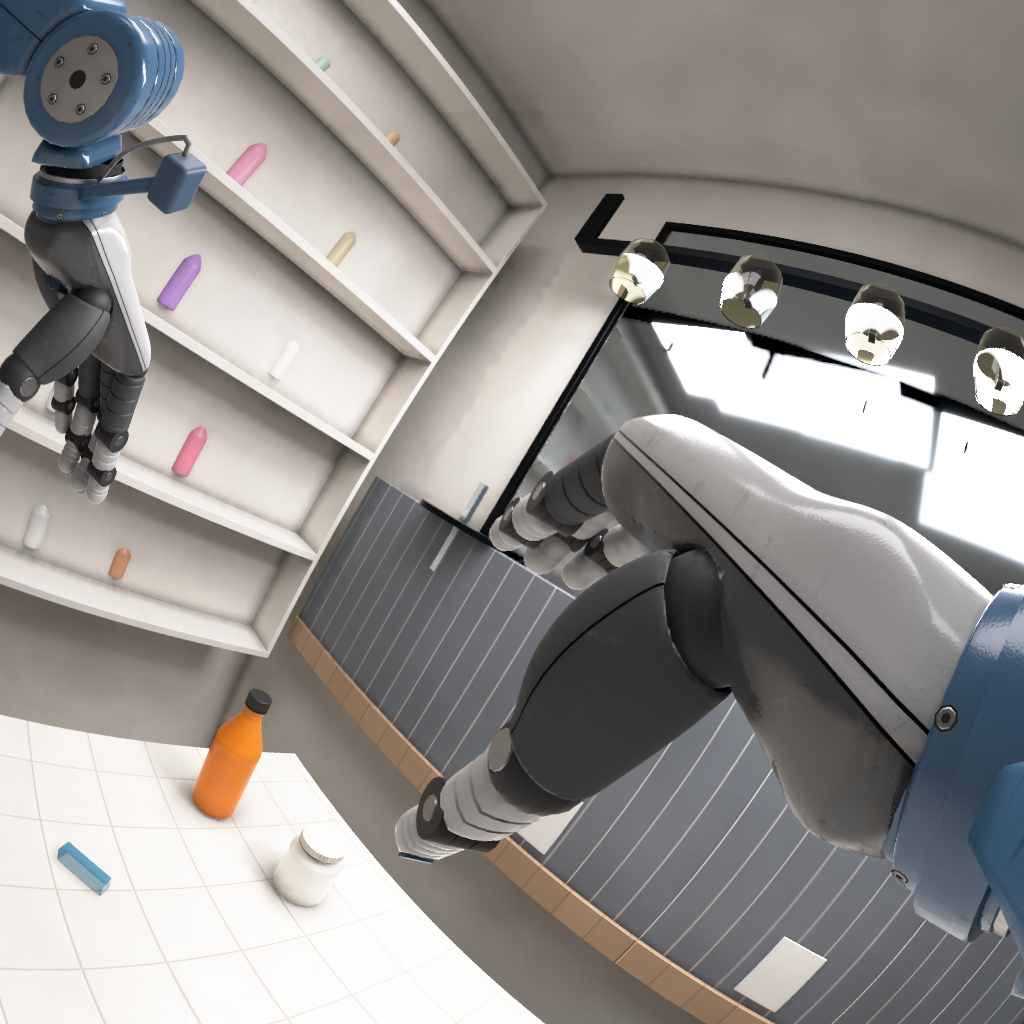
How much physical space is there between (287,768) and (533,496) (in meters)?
0.85

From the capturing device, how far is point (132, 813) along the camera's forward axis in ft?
1.50

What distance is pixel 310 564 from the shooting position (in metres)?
1.33

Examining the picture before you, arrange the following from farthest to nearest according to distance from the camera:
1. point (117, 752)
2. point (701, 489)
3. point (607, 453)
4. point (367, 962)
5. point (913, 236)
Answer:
point (913, 236), point (117, 752), point (367, 962), point (607, 453), point (701, 489)

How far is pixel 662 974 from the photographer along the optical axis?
618 millimetres

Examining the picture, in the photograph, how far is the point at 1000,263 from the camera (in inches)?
30.32

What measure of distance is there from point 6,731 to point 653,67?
198.5cm

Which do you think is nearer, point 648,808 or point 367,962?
point 367,962

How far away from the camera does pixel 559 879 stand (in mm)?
794

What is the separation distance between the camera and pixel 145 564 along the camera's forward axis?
3.572ft

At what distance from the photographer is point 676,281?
124.6cm

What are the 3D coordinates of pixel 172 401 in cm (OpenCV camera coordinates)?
(-80.5, -26.2, 101.0)

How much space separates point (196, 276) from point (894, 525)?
128.6 centimetres

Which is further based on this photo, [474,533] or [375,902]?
[474,533]

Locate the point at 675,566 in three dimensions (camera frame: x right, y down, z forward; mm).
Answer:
(35, 12, 105)

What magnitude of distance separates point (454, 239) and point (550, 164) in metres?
0.78

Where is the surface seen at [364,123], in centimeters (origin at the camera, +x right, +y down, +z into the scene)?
(-34.3, -90.3, 91.5)

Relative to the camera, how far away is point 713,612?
0.09 meters

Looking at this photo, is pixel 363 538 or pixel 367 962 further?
pixel 363 538

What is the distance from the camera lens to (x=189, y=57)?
25.39 inches

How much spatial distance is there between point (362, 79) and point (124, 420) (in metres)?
1.24

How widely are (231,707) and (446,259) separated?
172.0cm

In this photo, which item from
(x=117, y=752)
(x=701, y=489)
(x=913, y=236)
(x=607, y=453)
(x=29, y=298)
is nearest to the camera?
(x=701, y=489)
